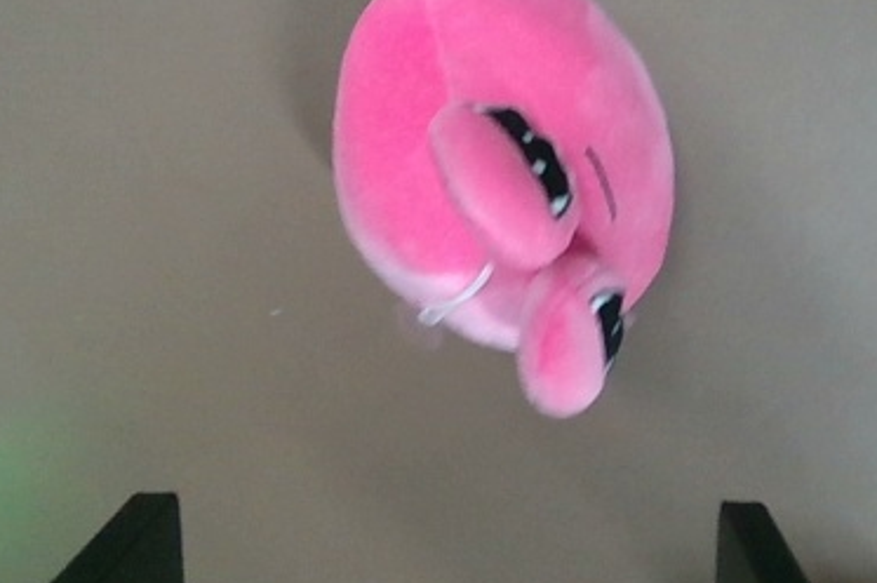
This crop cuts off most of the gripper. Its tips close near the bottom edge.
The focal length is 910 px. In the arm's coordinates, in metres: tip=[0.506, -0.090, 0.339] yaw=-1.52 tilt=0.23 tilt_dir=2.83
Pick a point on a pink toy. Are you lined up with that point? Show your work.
Pink toy: pixel (504, 153)
Spot straight below the gripper: (513, 260)
Offset right in the image ≈ -0.003 m
Offset up in the image ≈ 0.033 m
Image right, in the arm's axes = (cos(yaw), sin(yaw)) = (cos(-1.52), sin(-1.52)) = (0.051, -0.999)
Image up, in the arm's axes = (-sin(yaw), cos(yaw)) = (0.999, 0.051)
Move = offset right · image right + offset up · image up = -0.003 · (0.051, -0.999) + 0.033 · (0.999, 0.051) = (0.033, 0.005) m
New position = tip + move = (0.506, -0.090) + (0.033, 0.005) = (0.539, -0.085) m
Distance to move = √(0.033² + 0.005²) = 0.033 m
Lined up (within 0.02 m)? 0.033 ≥ 0.02, so no
